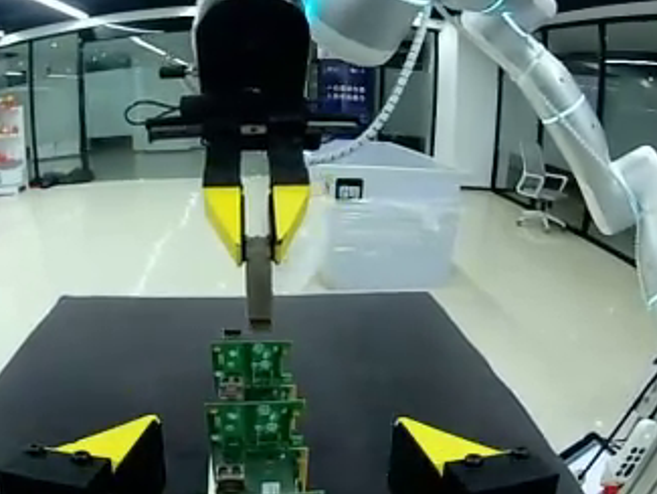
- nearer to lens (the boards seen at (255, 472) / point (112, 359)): the boards seen at (255, 472)
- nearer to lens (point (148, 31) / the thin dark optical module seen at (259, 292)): the thin dark optical module seen at (259, 292)
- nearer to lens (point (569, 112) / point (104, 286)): point (569, 112)
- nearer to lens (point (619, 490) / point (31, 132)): point (619, 490)
